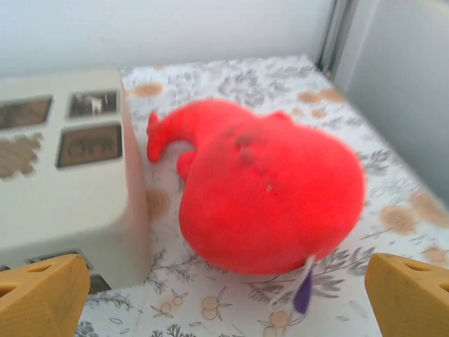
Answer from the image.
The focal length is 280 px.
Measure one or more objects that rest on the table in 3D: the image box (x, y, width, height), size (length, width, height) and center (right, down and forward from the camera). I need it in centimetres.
1. red plush whale toy: [147, 99, 218, 176], [19.4, 11.5, 9.7], [0.8, -0.7, 22.3] cm

